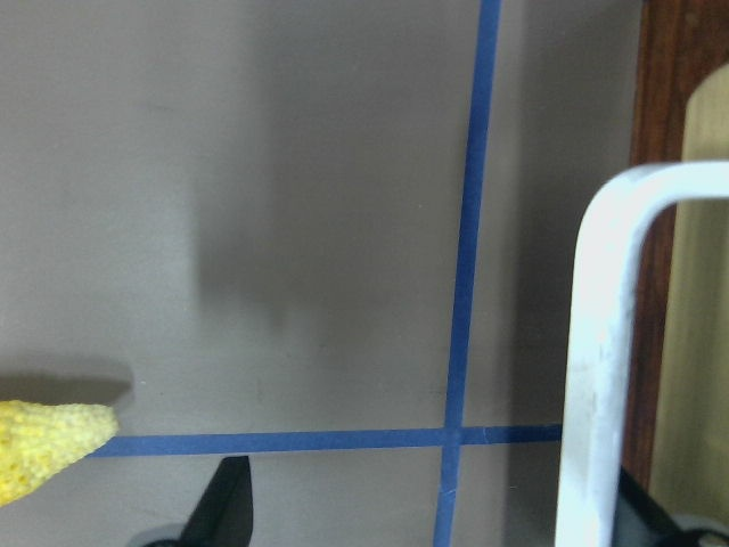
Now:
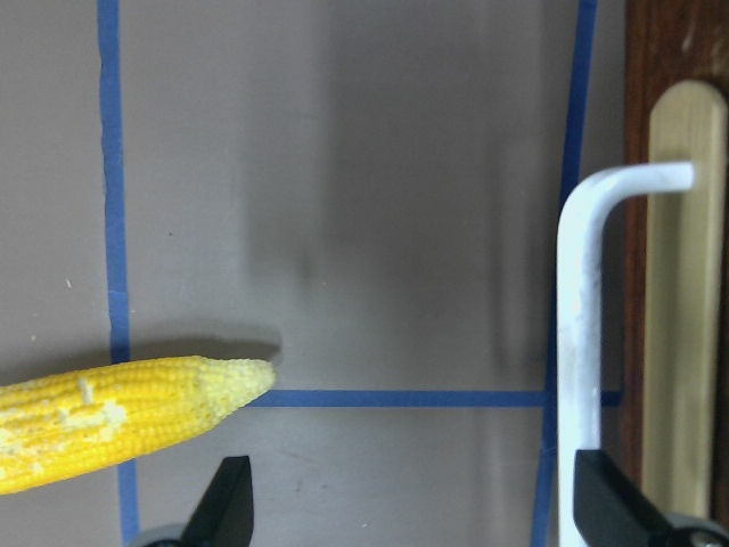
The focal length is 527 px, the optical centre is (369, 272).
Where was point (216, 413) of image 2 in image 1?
[36, 473]
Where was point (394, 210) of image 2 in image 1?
[270, 223]
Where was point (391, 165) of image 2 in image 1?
[266, 170]
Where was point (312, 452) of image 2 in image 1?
[174, 508]
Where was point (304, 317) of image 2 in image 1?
[161, 349]
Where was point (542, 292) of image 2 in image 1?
[442, 318]
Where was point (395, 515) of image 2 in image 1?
out of view
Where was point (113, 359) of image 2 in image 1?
out of view
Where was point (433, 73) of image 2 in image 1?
[315, 63]
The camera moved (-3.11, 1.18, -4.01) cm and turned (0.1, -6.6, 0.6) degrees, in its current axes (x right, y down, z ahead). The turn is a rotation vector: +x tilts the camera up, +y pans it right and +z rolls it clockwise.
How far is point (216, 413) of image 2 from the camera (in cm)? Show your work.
Same point in image 1: (36, 473)
Lens distortion: small
Corrected for the turn = (36, 473) rotated by (-0.1, 6.6, -0.6) degrees = (117, 465)
Parallax in x = 117 - 216 = -99 px
Pixels from centre = 117 - 369 = -252 px
Depth = (focal length * move right - pixels from centre * move ahead) / parallax = (527 * (-3.11) - (-252) * (-4.01)) / (-99) = (-1638.97 - 1010.52) / (-99) = -2649.49 / (-99) = 26.8 cm
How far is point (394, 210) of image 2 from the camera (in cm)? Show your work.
Same point in image 1: (270, 223)
Lens distortion: small
Corrected for the turn = (270, 223) rotated by (-0.1, 6.6, -0.6) degrees = (331, 225)
Parallax in x = 331 - 394 = -63 px
Pixels from centre = 331 - 369 = -38 px
Depth = (focal length * move right - pixels from centre * move ahead) / parallax = (527 * (-3.11) - (-38) * (-4.01)) / (-63) = (-1638.97 - 152.38) / (-63) = -1791.35 / (-63) = 28.4 cm
